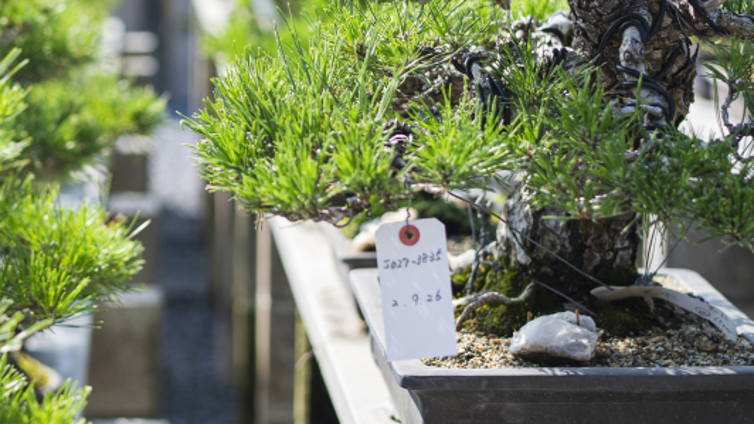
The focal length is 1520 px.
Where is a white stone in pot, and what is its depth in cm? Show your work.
Position in the image: (556, 341)
Edge pixels: (510, 343), (597, 336)
Size in the image = sqrt((597 - 510)^2 + (343 - 336)^2) = 87 px
Physical size: about 6.5 cm
Depth = focal length * physical size / size in the image = 1520 * 6.5 / 87 = 113.6 cm
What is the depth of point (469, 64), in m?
1.176
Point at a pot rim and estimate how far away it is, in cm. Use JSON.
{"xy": [595, 379], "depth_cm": 110.6}
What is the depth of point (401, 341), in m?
1.135
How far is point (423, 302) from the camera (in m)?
1.145
